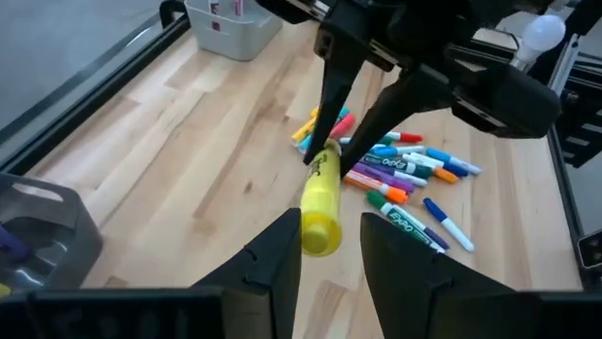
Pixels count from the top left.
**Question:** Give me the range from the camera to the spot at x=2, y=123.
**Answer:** 152.1 cm

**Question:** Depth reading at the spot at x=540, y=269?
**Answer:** 39.8 cm

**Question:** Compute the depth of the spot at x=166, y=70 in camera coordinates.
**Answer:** 56.2 cm

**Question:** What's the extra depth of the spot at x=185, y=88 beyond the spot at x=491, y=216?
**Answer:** 9.7 cm

